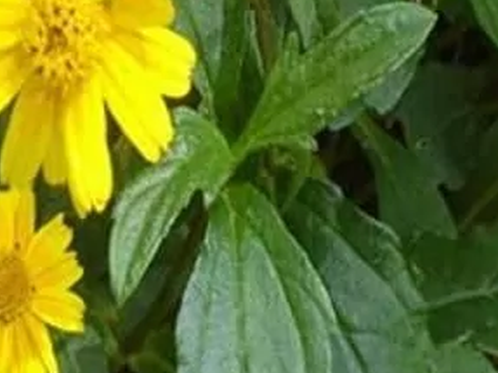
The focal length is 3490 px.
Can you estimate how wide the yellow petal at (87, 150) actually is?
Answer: 4 millimeters
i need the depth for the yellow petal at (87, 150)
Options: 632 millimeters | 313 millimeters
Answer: 313 millimeters
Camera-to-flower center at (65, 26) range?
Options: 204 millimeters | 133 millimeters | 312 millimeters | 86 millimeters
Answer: 312 millimeters
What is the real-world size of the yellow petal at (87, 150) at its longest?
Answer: 11 millimeters
